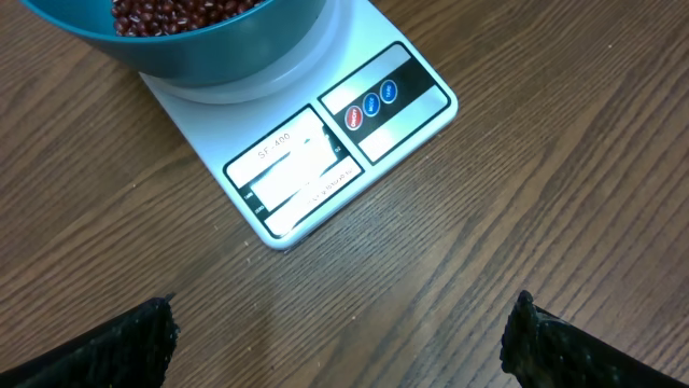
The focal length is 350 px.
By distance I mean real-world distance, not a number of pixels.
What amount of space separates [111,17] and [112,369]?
21.6cm

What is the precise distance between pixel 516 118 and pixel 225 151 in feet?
0.628

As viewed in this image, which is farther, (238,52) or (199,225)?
(199,225)

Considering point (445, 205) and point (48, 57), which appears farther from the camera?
point (48, 57)

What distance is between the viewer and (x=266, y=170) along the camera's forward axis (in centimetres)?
21.0

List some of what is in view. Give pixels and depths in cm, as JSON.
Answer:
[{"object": "scale", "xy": [322, 162], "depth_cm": 21.3}]

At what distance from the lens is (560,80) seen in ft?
0.791

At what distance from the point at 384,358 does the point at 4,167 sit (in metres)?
0.281

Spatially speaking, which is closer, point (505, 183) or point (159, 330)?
point (159, 330)

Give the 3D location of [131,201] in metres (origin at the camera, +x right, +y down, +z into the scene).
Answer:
(-0.140, 0.004, 0.227)

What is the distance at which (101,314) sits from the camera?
210mm

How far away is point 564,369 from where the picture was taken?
0.238 feet

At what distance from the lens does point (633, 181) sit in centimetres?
22.2

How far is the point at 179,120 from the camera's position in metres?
0.218

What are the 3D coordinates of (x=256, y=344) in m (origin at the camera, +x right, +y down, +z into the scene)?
(-0.052, 0.087, 0.203)

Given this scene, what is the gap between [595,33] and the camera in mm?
250

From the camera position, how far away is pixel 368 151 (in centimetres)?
21.5

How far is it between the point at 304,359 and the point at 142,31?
0.210 m
